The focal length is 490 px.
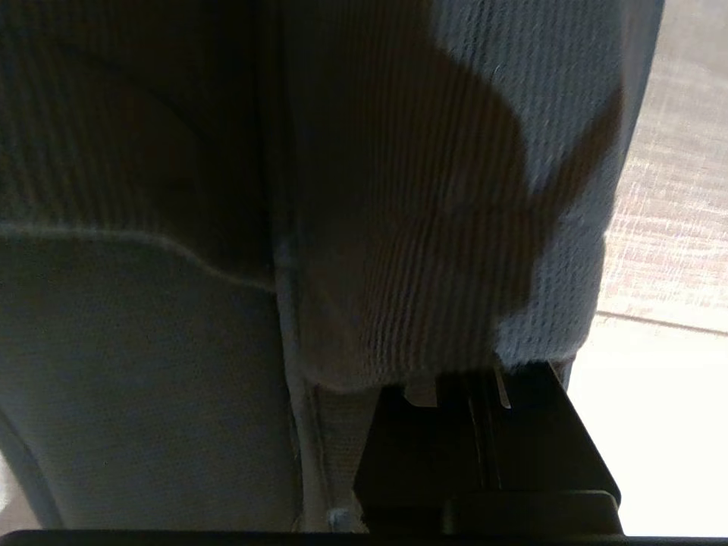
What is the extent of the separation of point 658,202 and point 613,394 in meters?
0.069

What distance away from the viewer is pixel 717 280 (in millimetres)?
161

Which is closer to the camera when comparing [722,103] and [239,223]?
[239,223]

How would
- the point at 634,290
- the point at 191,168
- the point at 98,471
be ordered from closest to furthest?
1. the point at 191,168
2. the point at 98,471
3. the point at 634,290

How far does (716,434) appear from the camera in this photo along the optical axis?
0.182 metres

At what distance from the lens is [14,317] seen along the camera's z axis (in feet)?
0.391

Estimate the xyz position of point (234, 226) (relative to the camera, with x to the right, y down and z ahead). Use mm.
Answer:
(-31, -11, 121)

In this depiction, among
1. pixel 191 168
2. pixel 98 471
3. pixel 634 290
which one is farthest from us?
pixel 634 290

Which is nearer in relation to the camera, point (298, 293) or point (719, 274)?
point (298, 293)

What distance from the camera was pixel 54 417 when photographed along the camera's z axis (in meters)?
0.128

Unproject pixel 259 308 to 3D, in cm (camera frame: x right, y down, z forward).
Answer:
(-2.7, 0.9, 13.0)

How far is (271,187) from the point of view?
4.77 inches

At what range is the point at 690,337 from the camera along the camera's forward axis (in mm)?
166

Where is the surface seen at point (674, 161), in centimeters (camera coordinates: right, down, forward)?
(9.8, -3.5, 14.5)

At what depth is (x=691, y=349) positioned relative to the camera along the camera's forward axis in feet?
0.550

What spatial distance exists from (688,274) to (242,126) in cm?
15.0

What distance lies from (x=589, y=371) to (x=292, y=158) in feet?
0.406

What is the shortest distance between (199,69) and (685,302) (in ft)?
0.545

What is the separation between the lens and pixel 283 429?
0.140m

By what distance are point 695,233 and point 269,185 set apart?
0.454 ft

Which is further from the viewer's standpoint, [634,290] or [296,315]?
[634,290]

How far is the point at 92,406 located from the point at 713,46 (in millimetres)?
199

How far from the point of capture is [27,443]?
0.435 ft
